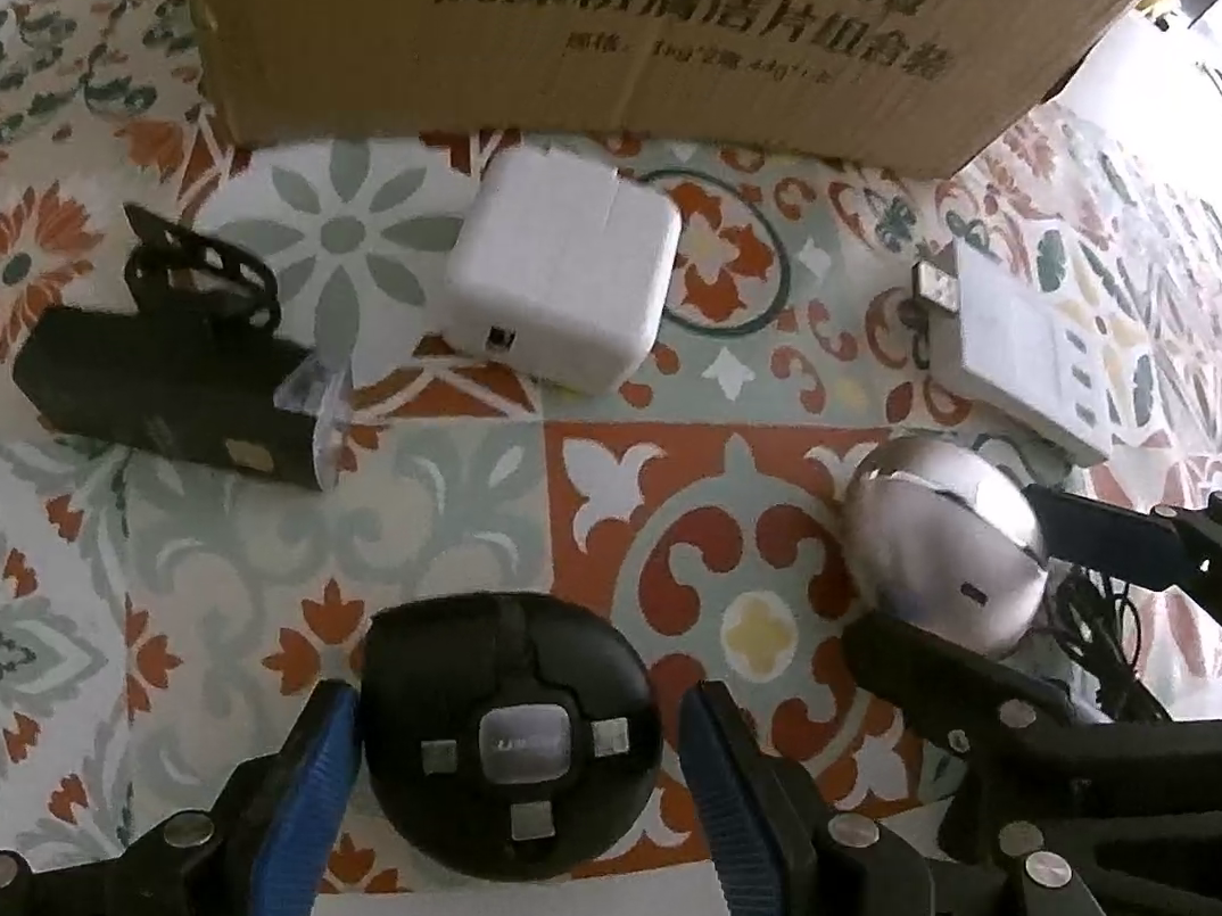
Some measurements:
Query: Width of the white charger block at (558, 271) please.
Result: 1.7 in.
